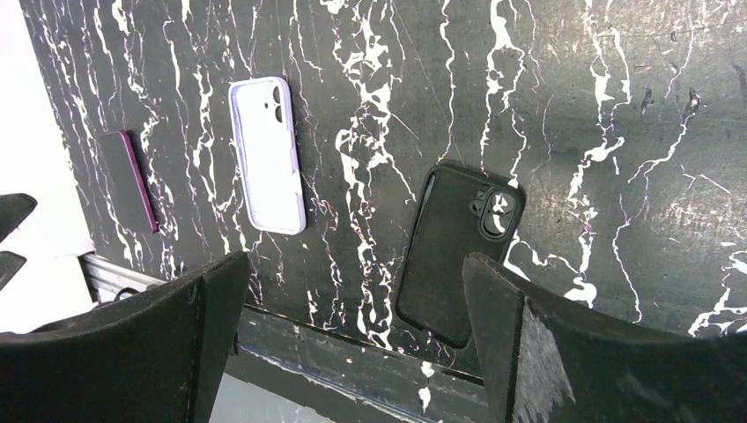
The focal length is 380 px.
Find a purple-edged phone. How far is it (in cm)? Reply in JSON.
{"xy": [125, 185], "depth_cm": 55.7}
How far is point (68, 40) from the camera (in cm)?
52.5
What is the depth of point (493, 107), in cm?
26.4
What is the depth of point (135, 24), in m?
0.44
